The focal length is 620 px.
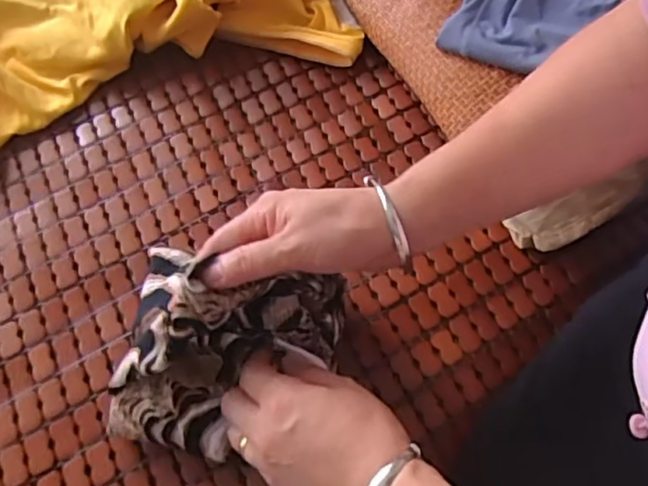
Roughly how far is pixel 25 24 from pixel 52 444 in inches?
14.56

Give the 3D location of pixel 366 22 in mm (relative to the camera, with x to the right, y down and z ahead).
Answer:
(41, -206, 554)

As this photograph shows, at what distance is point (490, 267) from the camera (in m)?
0.490

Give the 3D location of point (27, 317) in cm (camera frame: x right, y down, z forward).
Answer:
(-22.6, 5.4, 50.6)

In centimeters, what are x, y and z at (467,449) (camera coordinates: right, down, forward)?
(9.5, 13.2, 42.0)

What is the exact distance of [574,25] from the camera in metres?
0.462

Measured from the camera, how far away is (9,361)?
0.494 metres

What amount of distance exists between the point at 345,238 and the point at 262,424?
0.379 feet

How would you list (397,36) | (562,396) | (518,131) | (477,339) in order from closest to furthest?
(518,131) < (562,396) < (477,339) < (397,36)

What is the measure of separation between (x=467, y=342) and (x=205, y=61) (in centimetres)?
34.7

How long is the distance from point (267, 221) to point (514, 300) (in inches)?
8.69

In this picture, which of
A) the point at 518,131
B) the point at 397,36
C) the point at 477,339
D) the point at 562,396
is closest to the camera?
the point at 518,131

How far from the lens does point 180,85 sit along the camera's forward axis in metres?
0.579

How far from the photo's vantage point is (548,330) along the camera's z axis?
473 millimetres

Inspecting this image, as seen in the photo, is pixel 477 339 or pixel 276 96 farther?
pixel 276 96

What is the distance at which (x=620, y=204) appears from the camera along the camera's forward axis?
1.525ft

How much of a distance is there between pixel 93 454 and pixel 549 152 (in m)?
0.364

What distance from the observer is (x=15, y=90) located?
56.6 cm

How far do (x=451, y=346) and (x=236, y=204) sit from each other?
0.210 meters

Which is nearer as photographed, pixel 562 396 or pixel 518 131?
pixel 518 131

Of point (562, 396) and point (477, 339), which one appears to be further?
point (477, 339)

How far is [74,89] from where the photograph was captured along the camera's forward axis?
1.880ft

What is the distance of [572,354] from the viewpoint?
1.424 feet
